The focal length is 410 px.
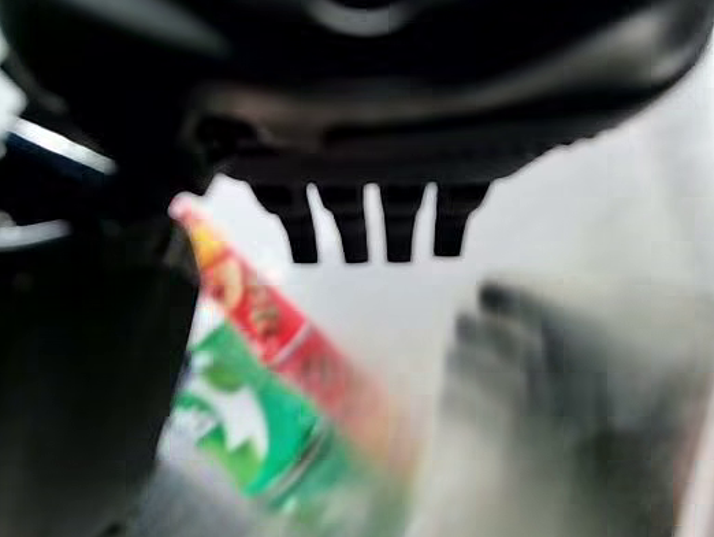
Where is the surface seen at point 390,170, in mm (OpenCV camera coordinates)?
(7, -19, 82)

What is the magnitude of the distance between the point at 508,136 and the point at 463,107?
11 millimetres

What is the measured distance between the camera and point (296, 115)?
0.066 m

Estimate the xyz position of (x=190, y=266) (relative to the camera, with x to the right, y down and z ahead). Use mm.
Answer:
(-33, 0, 84)

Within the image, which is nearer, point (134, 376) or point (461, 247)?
point (134, 376)

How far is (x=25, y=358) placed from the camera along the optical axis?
0.066m

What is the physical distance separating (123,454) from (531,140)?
0.096 m

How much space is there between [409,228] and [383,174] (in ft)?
0.117

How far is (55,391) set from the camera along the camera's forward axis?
7.2 centimetres

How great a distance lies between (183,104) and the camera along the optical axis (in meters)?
0.065

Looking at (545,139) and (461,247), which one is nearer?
(545,139)

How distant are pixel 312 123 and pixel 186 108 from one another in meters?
0.019

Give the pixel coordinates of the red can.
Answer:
[259,311]

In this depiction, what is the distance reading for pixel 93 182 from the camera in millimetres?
69

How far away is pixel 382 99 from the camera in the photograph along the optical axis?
61 millimetres

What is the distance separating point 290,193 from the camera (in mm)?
97

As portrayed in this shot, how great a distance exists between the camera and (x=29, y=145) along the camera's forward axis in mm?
69

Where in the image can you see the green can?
(259,434)

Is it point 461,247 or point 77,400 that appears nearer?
point 77,400
